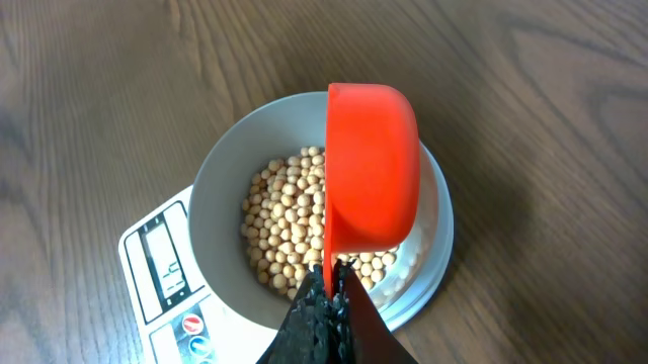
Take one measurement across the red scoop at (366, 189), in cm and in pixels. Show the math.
Real span ≈ 2.7 cm
Edges: (326, 189), (418, 191)
Span in pixels = sqrt((418 - 326)^2 + (191 - 189)^2) = 92 px
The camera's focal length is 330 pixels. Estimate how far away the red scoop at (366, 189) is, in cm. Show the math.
Distance from the camera = focal length * real span / span in pixels = 330 * 2.7 / 92 = 9.7 cm
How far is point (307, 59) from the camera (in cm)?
30.1
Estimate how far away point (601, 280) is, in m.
0.19
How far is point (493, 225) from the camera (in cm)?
21.4
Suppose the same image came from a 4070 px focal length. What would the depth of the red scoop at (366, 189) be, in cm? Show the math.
Distance from the camera = focal length * real span / span in pixels = 4070 * 2.7 / 92 = 119.4 cm
